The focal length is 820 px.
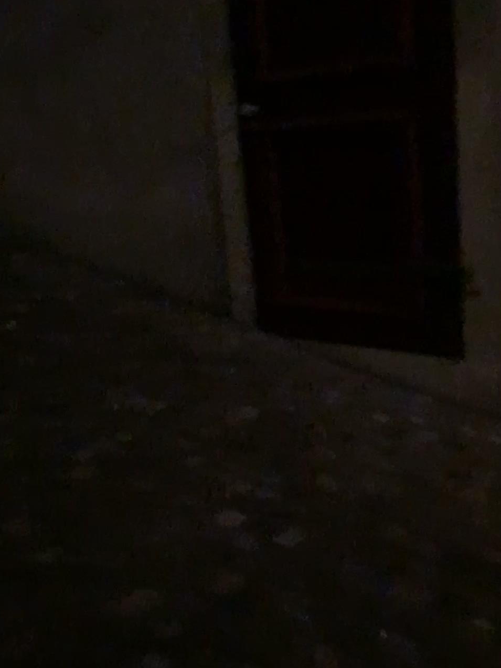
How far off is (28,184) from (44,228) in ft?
0.85

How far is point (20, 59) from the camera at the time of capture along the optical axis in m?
4.32

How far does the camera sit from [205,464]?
8.57 ft

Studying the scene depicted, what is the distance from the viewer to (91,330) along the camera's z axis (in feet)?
11.7

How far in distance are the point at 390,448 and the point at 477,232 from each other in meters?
0.82

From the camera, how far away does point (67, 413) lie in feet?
9.34

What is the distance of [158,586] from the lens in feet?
6.63

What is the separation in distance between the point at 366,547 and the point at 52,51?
306cm

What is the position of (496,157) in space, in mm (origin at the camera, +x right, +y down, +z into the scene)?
(836, -598, 2745)

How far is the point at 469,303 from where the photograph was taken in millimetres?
2948

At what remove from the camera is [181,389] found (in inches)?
122

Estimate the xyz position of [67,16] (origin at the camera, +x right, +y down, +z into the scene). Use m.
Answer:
(-0.90, -1.57, 3.99)

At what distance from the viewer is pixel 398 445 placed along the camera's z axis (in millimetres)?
2807

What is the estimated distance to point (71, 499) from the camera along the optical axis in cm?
234

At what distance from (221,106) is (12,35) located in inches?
60.9

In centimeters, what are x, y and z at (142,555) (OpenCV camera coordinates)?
(-27, 56, 213)

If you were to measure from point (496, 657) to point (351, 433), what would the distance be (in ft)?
3.44
